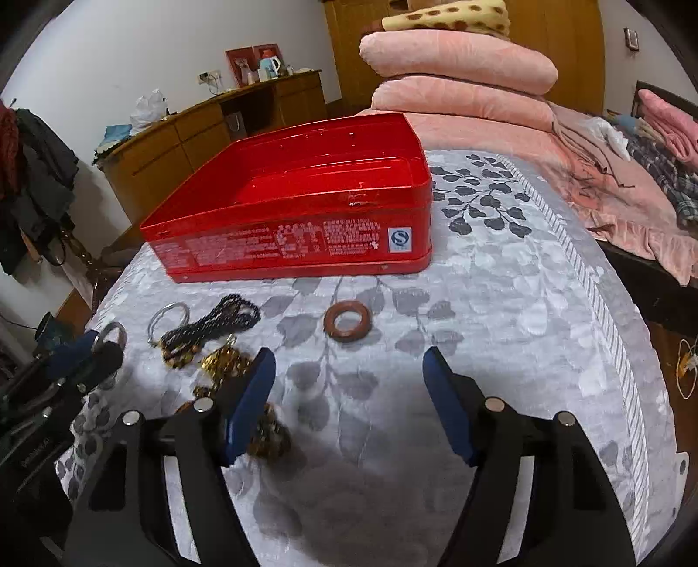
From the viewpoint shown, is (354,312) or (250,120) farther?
(250,120)

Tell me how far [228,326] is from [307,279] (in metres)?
0.068

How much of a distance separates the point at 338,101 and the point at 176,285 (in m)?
4.026

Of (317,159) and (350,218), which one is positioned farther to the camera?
(317,159)

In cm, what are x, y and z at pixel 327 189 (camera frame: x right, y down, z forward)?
(-2.7, -11.5, 30.5)

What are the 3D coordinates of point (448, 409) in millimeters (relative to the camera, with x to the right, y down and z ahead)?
(33, 42, 80)

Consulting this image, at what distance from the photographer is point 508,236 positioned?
20.2 centimetres

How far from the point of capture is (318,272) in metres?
0.198

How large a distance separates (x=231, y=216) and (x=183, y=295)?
105 millimetres

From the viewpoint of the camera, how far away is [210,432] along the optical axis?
0.063 metres

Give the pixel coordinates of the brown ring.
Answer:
(347,325)

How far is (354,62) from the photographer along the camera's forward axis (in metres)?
2.778

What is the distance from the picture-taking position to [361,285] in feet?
0.624

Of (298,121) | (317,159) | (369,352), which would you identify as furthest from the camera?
(298,121)

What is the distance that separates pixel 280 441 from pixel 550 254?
23.9 cm

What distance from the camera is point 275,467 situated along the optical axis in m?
0.111

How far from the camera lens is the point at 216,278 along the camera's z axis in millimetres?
214

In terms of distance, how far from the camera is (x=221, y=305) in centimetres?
18.3
